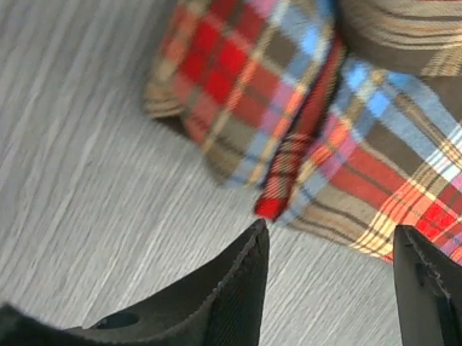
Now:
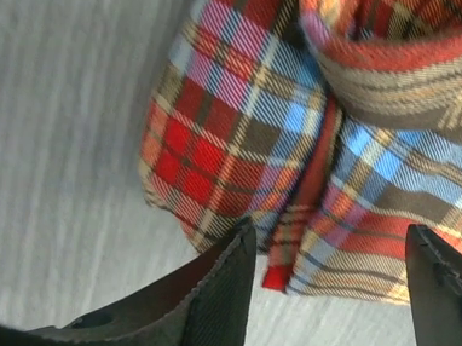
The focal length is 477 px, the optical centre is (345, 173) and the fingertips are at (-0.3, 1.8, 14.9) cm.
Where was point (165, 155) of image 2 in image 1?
[191, 55]
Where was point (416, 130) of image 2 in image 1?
[404, 73]
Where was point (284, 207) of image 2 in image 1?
[287, 135]
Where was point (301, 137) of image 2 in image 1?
[312, 61]
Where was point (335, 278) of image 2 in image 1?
[319, 215]
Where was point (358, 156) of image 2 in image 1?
[355, 91]
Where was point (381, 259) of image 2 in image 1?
[359, 203]
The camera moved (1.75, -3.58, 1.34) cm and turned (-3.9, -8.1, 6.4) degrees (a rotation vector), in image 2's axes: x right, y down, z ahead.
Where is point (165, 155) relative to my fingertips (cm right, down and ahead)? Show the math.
In image 1: (191, 55)
Lens distortion: small
With the camera's turn undone = (191, 55) rotated by (3.9, 8.1, -6.4) degrees = (247, 39)
Disparity in y = 39 - 155 = -116 px
Pixels from centre = 39 - 173 = -134 px
Depth = (focal length * move down - pixels from centre * move ahead) / disparity = (477 * (-3.58) - (-134) * 1.34) / (-116) = (-1707.66 - (-179.56)) / (-116) = -1528.1 / (-116) = 13.2 cm
Right of the camera = (x - centre x) * depth / focal length = (165 - 345) * 13.2 / 477 = -5.0 cm
Down from the camera = (y - centre y) * depth / focal length = (155 - 173) * 13.2 / 477 = -0.5 cm
Offset = (right, down, depth) - fingertips = (-5.0, -0.5, 13.2) - (-0.3, 1.8, 14.9) = (-4.7, -2.3, -1.7) cm
Between the fingers? no
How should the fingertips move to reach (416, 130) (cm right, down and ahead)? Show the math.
In image 1: (404, 73)
Lens distortion: small
With the camera's turn undone = (404, 73) rotated by (3.9, 8.1, -6.4) degrees = (462, 25)
Disparity in y = 25 - 130 = -105 px
Pixels from centre = 25 - 173 = -148 px
Depth = (focal length * move down - pixels from centre * move ahead) / disparity = (477 * (-3.58) - (-148) * 1.34) / (-105) = (-1707.66 - (-198.32)) / (-105) = -1509.34 / (-105) = 14.4 cm
Right of the camera = (x - centre x) * depth / focal length = (416 - 345) * 14.4 / 477 = 2.1 cm
Down from the camera = (y - centre y) * depth / focal length = (130 - 173) * 14.4 / 477 = -1.3 cm
Offset = (right, down, depth) - fingertips = (2.1, -1.3, 14.4) - (-0.3, 1.8, 14.9) = (2.4, -3.1, -0.5) cm
Between the fingers? no
